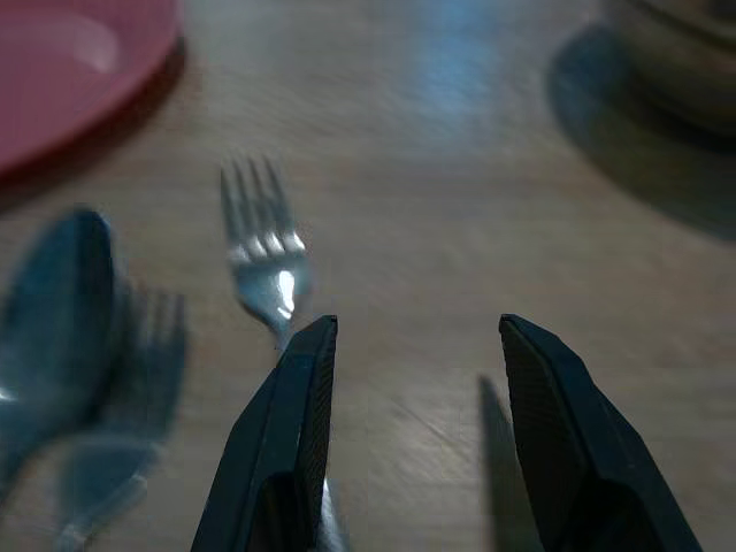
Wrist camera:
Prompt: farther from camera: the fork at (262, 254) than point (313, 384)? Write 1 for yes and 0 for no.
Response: 1

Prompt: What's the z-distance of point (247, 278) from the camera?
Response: approximately 13.9 centimeters

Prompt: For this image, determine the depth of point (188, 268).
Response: approximately 14.1 centimeters

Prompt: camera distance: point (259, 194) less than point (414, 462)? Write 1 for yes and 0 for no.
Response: 0

